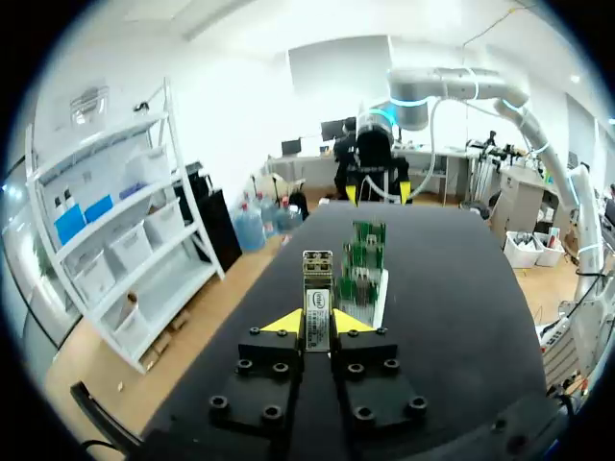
Input: The point at 464,347 — depth?
Output: approximately 24.3 centimetres
Input: Is the camera closer to the point at 313,112 than to the point at 404,82?
Output: no
Input: Find the distance between the point at 404,82 and the point at 464,347.
Output: approximately 55.3 centimetres
